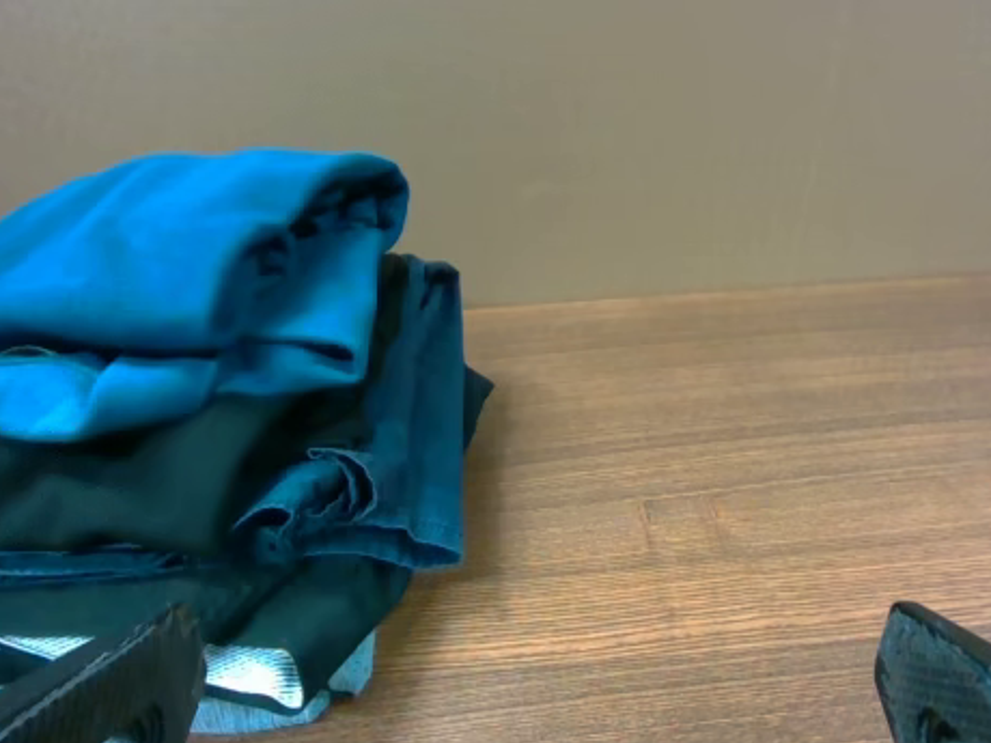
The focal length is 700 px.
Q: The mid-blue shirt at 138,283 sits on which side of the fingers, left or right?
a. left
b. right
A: a
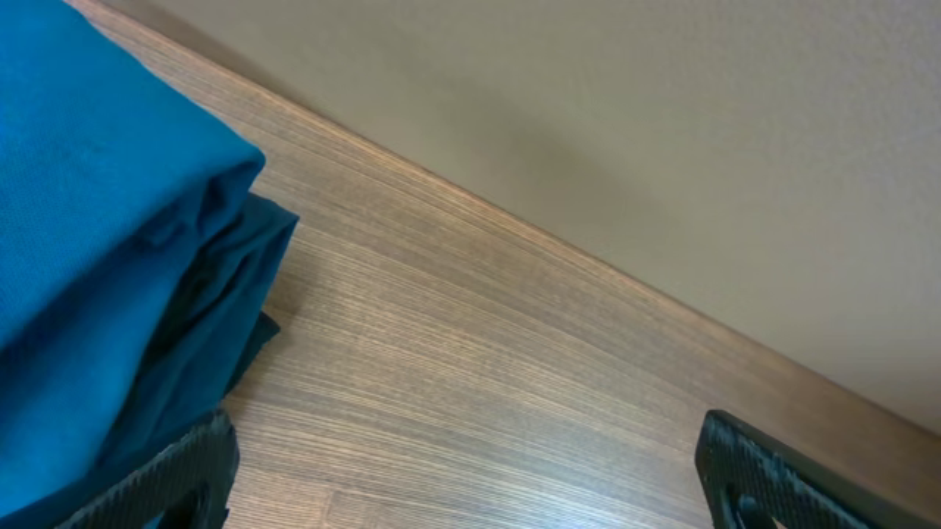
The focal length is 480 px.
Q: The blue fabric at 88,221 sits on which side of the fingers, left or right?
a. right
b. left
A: b
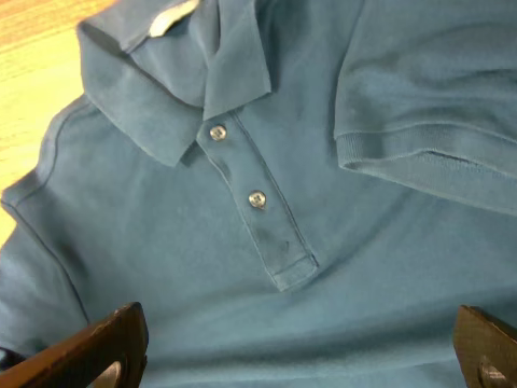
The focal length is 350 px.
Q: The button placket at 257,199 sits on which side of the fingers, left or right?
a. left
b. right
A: a
